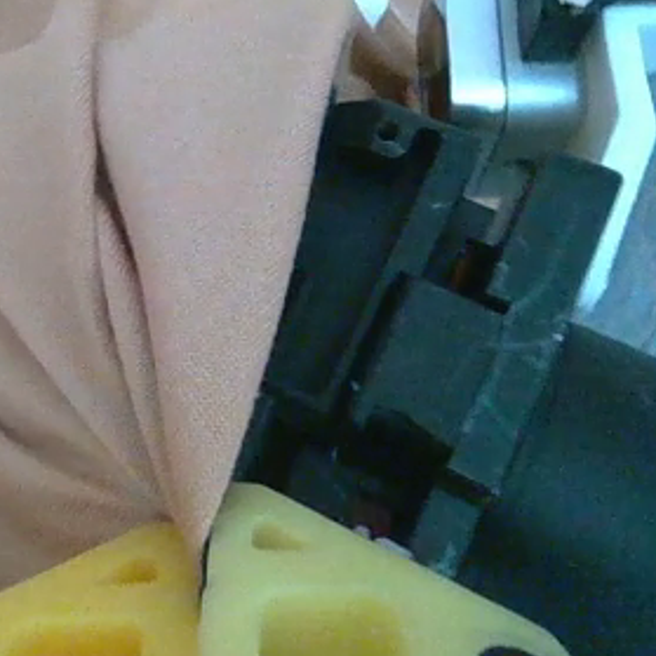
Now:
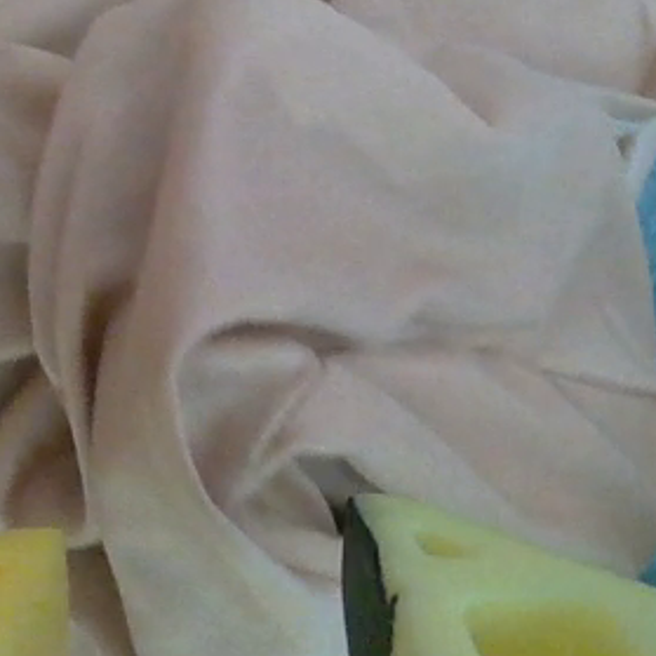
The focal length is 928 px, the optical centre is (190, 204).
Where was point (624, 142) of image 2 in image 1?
hidden
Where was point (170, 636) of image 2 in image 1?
hidden
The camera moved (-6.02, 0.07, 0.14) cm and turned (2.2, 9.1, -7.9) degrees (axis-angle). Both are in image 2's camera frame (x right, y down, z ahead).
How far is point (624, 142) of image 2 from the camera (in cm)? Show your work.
In image 1: hidden, so can't triangulate
Depth by eye ≈ 26.1 cm
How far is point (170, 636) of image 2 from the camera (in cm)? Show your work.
In image 1: hidden, so can't triangulate
Depth by eye ≈ 16.7 cm
